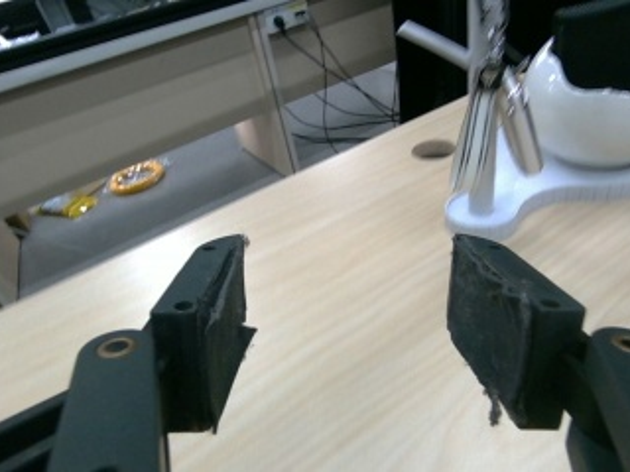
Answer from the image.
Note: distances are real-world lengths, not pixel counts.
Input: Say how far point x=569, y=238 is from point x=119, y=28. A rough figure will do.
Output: 50 in
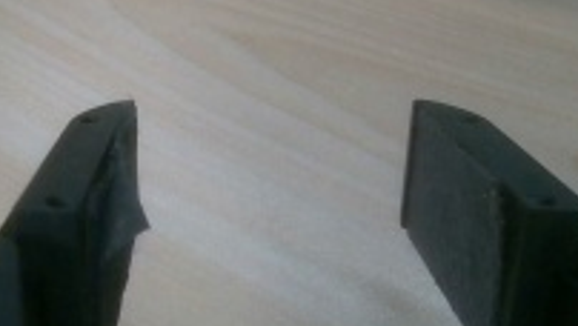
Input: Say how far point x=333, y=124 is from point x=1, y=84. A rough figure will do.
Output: 4 in
